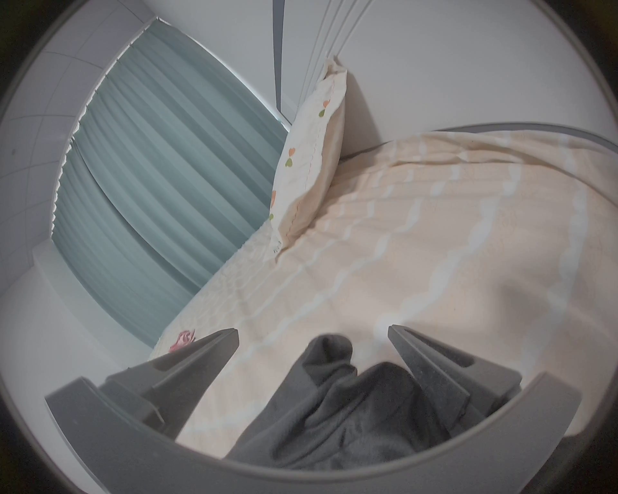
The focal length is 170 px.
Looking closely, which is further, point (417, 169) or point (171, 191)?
point (171, 191)

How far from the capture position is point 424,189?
174 millimetres

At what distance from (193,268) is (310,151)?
1532 millimetres

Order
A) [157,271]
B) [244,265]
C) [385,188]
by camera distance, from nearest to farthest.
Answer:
[385,188] → [244,265] → [157,271]

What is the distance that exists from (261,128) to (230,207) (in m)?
0.659

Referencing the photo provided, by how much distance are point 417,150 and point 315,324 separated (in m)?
0.306

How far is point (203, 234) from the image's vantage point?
126.1 cm

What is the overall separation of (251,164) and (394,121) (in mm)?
1160

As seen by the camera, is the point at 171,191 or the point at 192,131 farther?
the point at 171,191

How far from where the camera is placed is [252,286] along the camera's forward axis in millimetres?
337

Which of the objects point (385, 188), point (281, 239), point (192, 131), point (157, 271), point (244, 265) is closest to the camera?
point (385, 188)

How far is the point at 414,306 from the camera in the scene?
0.332 ft

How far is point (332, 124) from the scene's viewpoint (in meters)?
0.275

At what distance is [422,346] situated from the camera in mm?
64

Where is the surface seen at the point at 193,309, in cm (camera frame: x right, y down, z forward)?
(-59.4, 32.4, 72.7)

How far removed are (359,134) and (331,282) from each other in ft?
1.351

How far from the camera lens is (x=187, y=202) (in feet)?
3.739

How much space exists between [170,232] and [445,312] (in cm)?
169.9

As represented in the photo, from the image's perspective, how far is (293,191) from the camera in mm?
326

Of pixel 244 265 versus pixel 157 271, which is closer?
pixel 244 265

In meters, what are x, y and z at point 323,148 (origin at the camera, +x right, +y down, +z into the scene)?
(0.029, -0.185, 0.284)

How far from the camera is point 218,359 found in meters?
0.067

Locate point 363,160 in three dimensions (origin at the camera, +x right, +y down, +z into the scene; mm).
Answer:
(143, -226, 391)
